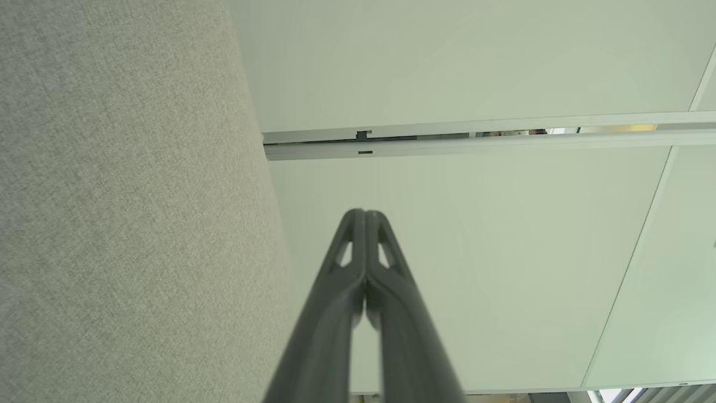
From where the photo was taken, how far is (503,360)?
1.29 m

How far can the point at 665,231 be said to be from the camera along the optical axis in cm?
97.3

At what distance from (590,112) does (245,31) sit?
77.4 cm

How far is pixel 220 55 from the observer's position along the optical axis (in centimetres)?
33.3

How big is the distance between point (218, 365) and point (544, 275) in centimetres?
102.2

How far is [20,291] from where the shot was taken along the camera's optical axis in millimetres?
145

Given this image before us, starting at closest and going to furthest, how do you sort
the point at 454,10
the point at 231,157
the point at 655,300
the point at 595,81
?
the point at 231,157
the point at 454,10
the point at 595,81
the point at 655,300

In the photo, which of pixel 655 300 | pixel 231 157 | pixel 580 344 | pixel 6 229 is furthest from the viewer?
pixel 580 344

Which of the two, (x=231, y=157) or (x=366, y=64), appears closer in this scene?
(x=231, y=157)

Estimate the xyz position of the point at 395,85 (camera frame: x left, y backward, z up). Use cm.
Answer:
(-8.2, -78.1, 25.5)

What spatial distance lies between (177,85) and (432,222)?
806 mm

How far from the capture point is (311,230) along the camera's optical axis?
100.2cm

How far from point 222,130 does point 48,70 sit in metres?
0.18

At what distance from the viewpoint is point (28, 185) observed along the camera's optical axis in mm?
148

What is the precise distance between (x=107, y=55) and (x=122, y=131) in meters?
0.04

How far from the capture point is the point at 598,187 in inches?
35.62

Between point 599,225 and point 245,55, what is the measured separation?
99.4 centimetres

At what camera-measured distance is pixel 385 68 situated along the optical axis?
76.3cm

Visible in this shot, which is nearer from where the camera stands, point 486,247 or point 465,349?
point 486,247

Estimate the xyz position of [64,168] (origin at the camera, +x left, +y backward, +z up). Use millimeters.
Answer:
(141, -165, 16)

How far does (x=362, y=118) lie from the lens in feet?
2.70

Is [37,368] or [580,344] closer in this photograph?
[37,368]

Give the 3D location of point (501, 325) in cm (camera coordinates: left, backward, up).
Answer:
(-47.9, -118.5, -41.3)
